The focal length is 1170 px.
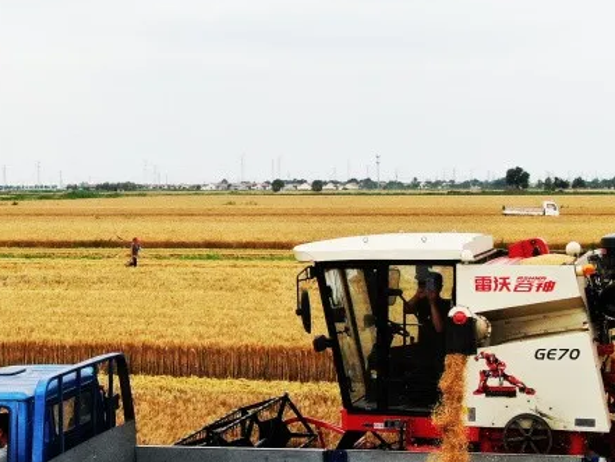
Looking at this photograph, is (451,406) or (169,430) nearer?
(451,406)

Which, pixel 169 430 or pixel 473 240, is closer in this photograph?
pixel 473 240

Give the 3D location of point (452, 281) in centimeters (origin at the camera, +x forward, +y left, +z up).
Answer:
(1173, -142, -50)

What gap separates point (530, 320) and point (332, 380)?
39.0 feet

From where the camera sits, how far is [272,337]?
24.0 meters

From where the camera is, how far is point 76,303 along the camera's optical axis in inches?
1238

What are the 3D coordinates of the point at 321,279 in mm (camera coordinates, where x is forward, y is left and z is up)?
(11982, -136, -501)

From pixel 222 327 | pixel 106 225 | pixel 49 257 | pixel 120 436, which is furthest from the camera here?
pixel 106 225

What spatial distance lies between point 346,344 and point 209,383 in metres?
9.10

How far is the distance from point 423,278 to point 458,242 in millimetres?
564

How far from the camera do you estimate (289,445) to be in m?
13.1

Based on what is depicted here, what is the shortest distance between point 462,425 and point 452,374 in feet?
1.65

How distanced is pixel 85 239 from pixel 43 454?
51475 mm

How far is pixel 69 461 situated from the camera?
32.9ft

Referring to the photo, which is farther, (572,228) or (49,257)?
(572,228)

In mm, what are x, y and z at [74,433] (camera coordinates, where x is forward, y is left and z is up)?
(10328, 2081, -1810)

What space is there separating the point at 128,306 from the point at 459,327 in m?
20.0

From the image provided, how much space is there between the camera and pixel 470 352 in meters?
11.4

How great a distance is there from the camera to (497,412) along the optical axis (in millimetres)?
11417

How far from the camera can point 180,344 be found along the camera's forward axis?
2287 cm

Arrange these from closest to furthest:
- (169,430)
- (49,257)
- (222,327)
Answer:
1. (169,430)
2. (222,327)
3. (49,257)

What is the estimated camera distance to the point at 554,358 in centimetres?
1129

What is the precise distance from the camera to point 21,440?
946cm
